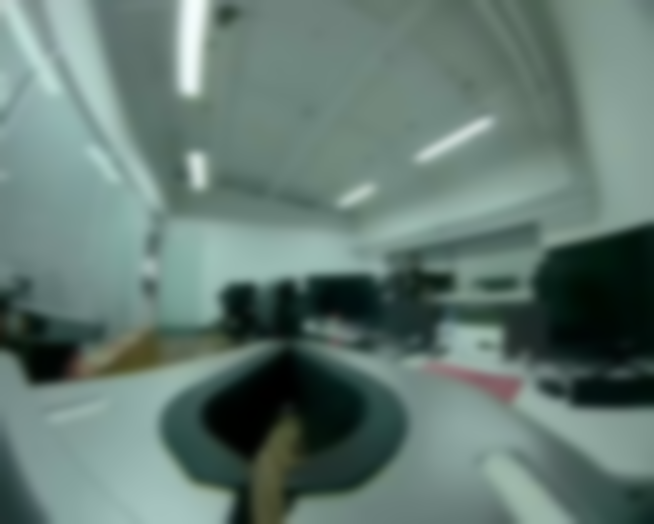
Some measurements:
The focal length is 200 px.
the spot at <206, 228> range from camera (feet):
12.8
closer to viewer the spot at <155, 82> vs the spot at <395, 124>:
spot at <155, 82>
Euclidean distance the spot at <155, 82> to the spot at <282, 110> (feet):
6.2
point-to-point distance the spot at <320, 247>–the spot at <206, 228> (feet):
9.5
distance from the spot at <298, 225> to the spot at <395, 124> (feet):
10.7
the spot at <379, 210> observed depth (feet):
17.3
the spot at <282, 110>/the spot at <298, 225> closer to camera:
spot at <282, 110>
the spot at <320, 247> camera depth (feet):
17.5
